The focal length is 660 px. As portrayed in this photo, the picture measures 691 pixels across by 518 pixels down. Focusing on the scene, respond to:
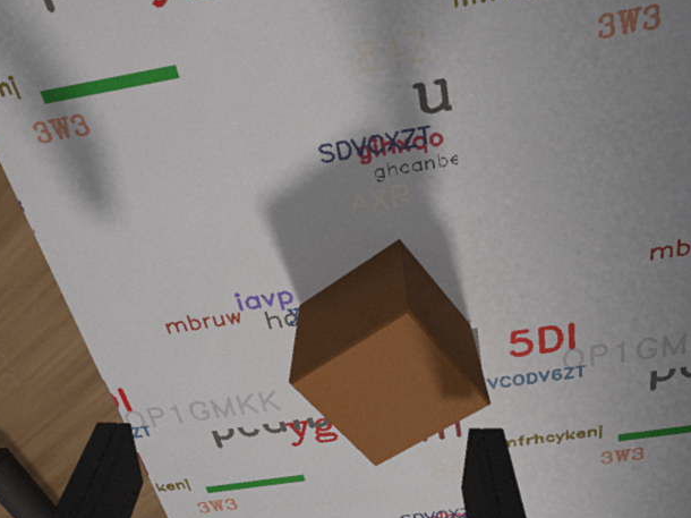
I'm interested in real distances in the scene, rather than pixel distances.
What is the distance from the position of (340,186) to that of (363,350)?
0.122ft

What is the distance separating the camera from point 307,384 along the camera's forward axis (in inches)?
5.19

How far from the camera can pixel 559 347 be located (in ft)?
0.533

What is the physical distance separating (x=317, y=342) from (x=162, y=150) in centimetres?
5.2

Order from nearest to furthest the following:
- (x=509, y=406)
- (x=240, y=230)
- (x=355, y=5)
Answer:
(x=355, y=5) < (x=240, y=230) < (x=509, y=406)

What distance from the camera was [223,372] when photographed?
168mm

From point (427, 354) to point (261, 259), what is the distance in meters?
0.047

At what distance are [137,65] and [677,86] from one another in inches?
4.24

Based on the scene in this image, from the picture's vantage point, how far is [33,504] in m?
0.196

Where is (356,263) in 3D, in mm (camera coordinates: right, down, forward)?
(2, 1, 152)

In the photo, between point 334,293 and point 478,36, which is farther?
point 334,293

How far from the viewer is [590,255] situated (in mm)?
150

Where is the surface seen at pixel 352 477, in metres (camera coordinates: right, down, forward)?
(0.002, 0.062, 0.186)

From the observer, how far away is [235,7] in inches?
4.92

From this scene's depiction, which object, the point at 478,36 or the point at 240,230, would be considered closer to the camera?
the point at 478,36

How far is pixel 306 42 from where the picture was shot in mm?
128

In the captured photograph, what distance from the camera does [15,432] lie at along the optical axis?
0.634 ft
